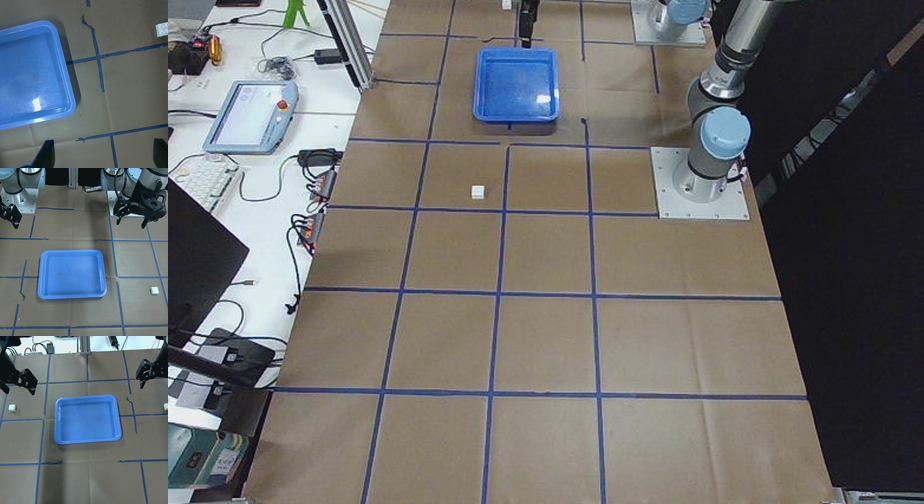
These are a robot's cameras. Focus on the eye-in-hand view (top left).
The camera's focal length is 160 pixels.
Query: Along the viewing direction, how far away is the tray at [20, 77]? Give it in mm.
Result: Approx. 469 millimetres
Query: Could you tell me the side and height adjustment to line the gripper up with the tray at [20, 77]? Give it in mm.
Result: 217 millimetres to the left; 48 millimetres up
